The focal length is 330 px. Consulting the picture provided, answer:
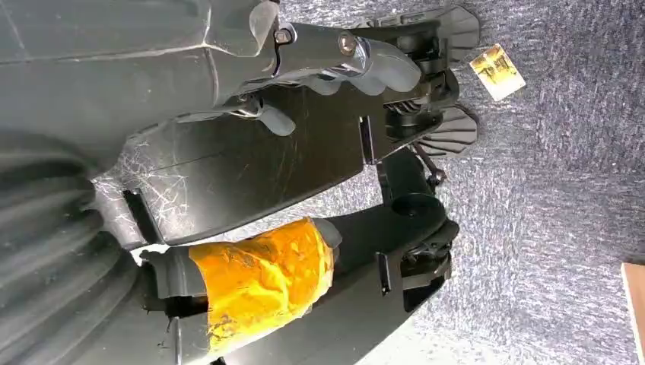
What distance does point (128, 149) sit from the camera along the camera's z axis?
0.15 metres

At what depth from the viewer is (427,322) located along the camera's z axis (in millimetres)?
789

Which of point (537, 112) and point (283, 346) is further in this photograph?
point (537, 112)

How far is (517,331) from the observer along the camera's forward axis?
0.66m

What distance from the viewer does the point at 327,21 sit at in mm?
575

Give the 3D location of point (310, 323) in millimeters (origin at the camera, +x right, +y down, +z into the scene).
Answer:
(-12, 94, 220)

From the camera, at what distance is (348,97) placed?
198 mm

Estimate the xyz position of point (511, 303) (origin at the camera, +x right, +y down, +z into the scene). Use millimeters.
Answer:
(363, 237, 639)

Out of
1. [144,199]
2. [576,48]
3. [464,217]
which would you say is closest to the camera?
[144,199]

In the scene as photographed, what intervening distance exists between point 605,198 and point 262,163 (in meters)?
0.54

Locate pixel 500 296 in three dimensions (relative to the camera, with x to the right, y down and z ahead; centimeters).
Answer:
(34.5, 22.5, 64.6)

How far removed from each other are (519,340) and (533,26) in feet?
1.95

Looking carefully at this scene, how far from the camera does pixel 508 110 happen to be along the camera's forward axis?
0.50 metres

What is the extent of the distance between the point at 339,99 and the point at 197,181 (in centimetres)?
9.3

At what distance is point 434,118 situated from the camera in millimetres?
250

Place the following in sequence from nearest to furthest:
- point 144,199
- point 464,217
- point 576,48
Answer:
point 144,199 → point 576,48 → point 464,217

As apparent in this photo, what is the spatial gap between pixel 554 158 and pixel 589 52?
0.495 ft

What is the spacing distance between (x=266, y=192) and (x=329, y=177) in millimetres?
42

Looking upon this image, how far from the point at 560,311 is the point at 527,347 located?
4.95 inches

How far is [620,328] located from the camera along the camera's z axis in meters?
0.55

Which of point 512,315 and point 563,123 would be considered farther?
point 512,315

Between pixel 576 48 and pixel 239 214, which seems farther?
pixel 576 48

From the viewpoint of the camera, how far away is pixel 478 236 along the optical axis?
617 mm
